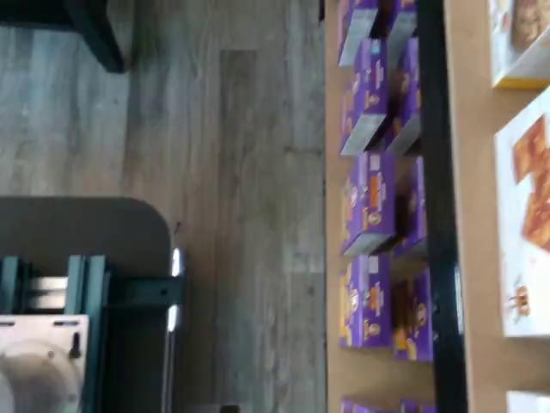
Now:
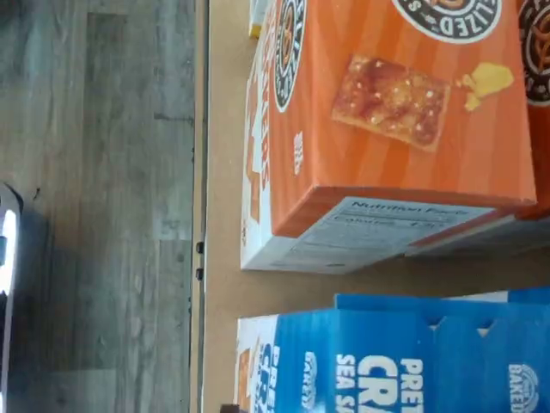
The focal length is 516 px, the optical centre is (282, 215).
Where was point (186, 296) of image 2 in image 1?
[318, 331]
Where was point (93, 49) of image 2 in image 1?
[225, 86]
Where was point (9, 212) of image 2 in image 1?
[175, 251]
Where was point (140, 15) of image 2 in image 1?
[269, 50]
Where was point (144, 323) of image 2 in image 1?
[278, 357]
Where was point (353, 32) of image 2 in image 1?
out of view
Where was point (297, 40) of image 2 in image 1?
out of view
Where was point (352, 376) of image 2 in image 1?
out of view
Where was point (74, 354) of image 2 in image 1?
[213, 386]
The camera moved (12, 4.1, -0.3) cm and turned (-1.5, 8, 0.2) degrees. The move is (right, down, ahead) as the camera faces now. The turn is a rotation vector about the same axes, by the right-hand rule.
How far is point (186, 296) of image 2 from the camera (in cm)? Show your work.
Same point in image 1: (318, 331)
Lens distortion: small
With the camera's turn undone = (318, 331) rotated by (1.5, -8, -0.2) degrees = (246, 317)
Parallax in x = 246 - 186 = 60 px
Pixels from centre = 246 - 282 = -36 px
Depth = (focal length * move right - pixels from centre * move ahead) / parallax = (516 * 12 - (-36) * (-0.3)) / 60 = (6192 - 10.8) / 60 = 6181.2 / 60 = 103.0 cm
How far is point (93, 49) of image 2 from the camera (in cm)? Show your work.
Same point in image 1: (225, 86)
Lens distortion: small
With the camera's turn undone = (225, 86) rotated by (1.5, -8, -0.2) degrees = (149, 68)
Parallax in x = 149 - 93 = 56 px
Pixels from centre = 149 - 282 = -133 px
Depth = (focal length * move right - pixels from centre * move ahead) / parallax = (516 * 12 - (-133) * (-0.3)) / 56 = (6192 - 39.9) / 56 = 6152.1 / 56 = 109.9 cm
